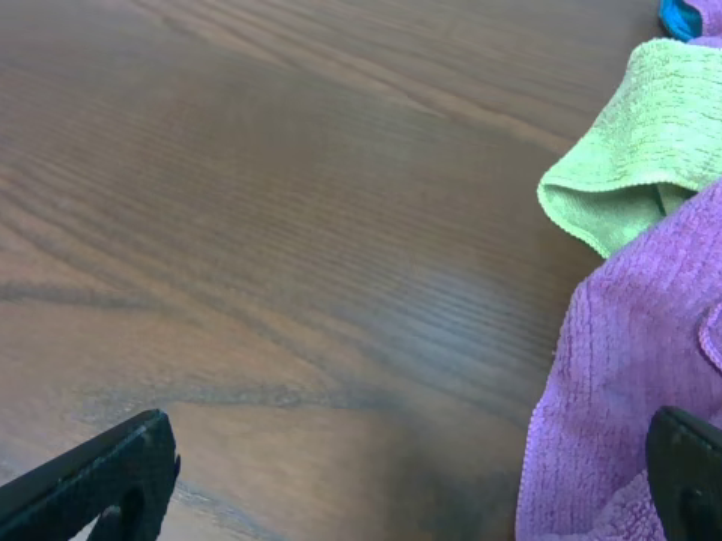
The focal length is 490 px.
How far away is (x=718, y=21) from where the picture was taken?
287 millimetres

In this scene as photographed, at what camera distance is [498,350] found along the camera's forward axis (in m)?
0.216

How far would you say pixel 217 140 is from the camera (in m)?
0.281

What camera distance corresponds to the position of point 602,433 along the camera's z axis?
0.184 meters

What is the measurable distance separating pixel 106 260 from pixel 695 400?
0.268 meters

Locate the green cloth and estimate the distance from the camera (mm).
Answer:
(701, 128), 212 mm

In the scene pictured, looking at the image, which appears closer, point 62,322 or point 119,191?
point 62,322

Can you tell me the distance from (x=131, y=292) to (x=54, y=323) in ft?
0.104

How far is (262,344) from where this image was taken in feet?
0.707

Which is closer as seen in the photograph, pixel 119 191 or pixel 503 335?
pixel 503 335

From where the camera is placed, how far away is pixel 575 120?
0.301 meters

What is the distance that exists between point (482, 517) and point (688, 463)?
4.66 inches

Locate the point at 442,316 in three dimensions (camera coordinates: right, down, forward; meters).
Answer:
(0.038, 0.021, 0.225)

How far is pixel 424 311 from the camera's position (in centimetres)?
22.6

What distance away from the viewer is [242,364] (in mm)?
210

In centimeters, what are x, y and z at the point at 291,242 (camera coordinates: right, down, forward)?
(-3.4, -1.4, 24.5)

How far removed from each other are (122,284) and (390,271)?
0.122m

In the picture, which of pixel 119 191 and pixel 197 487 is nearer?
pixel 197 487
